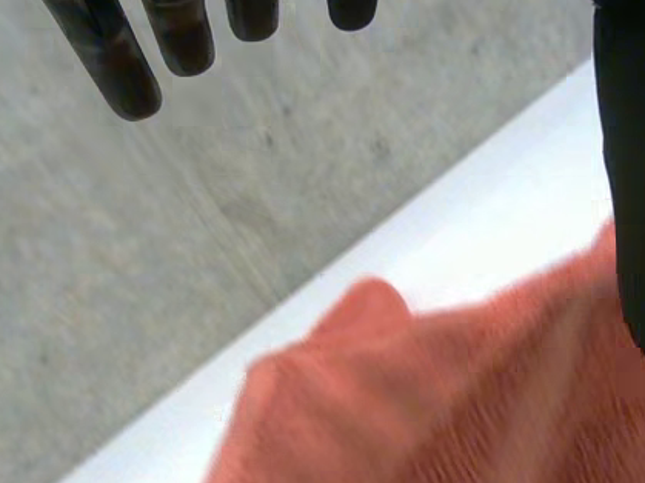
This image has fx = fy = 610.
[request] What's the range from the camera to point (0,394) (cm)? Round it.
[reply] ~57 centimetres.
[request] What's the 3D distance point (231,109) to point (106,245) (cm)? Round it.
[reply] ~19 centimetres.
[request] From this vantage point, how far off is point (10,99) (cm)? Round it.
[reply] ~58 centimetres.
[request] What's the camera's distance to point (302,16) (cm)? Round it.
[reply] ~69 centimetres.
